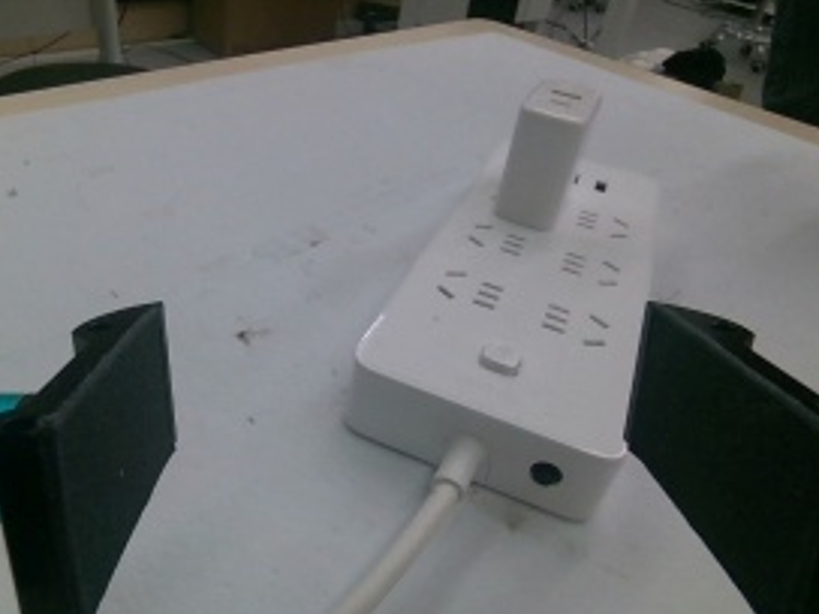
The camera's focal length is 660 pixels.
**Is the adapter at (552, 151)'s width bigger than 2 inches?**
No

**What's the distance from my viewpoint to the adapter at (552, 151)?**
Approximately 10.3 inches.

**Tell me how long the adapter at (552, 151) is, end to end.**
Approximately 2.5 inches.

